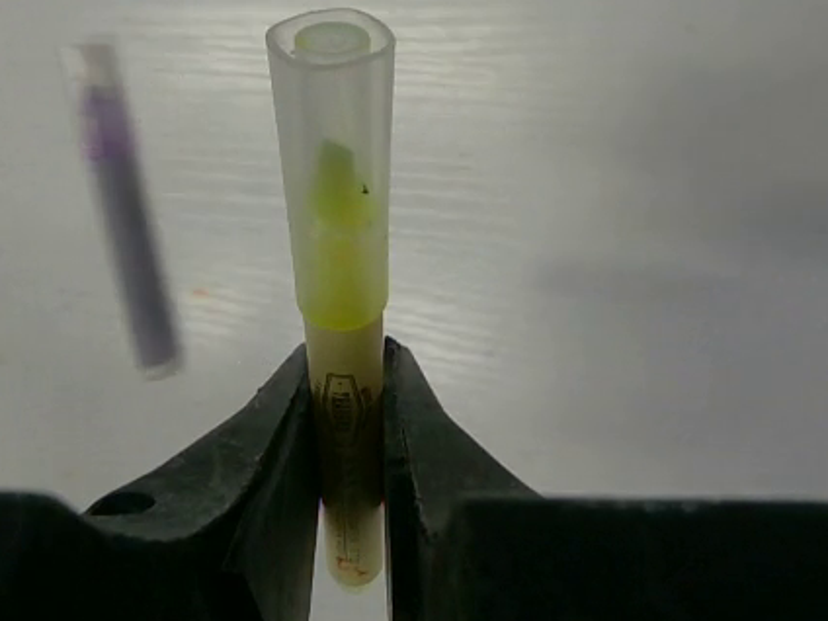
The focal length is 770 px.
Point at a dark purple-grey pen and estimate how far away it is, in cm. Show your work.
Location: (98, 86)
Endpoints: (88, 46), (161, 373)
Size in pixels = √((161 − 88)² + (373 − 46)²) = 335 px
True size ≈ 11.9 cm
Depth = focal length × true size / size in pixels = 770 × 11.9 / 335 = 27.4 cm
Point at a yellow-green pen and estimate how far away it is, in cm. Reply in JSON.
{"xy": [332, 57], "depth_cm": 9.1}
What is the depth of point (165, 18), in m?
0.248
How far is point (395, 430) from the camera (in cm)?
10.1
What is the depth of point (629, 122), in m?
0.208
